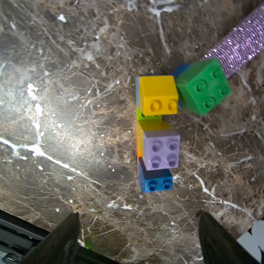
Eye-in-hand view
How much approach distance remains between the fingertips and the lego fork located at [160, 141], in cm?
5.6

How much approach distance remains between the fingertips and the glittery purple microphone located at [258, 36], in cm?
12.0

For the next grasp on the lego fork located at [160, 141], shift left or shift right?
right

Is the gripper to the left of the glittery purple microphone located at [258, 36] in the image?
Yes

